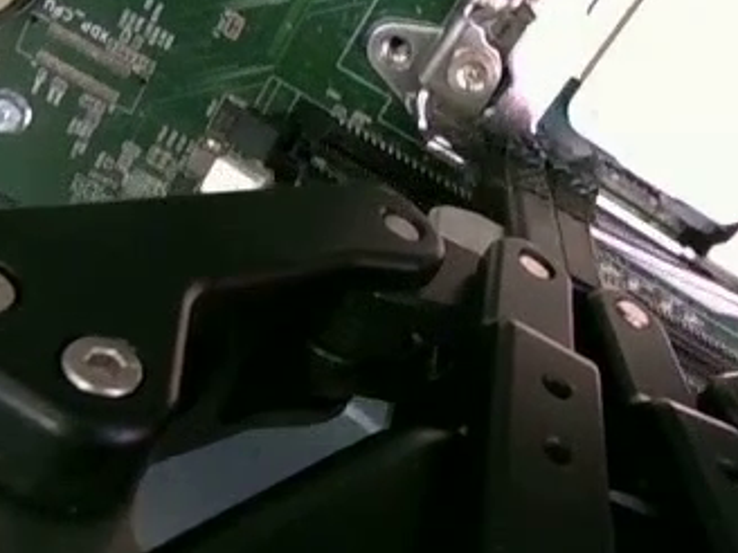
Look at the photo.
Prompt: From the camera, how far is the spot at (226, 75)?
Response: Roughly 15.6 cm.

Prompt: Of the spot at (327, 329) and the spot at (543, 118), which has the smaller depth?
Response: The spot at (327, 329).

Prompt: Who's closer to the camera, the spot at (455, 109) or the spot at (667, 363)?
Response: The spot at (667, 363).

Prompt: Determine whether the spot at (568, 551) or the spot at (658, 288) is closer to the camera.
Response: The spot at (568, 551).

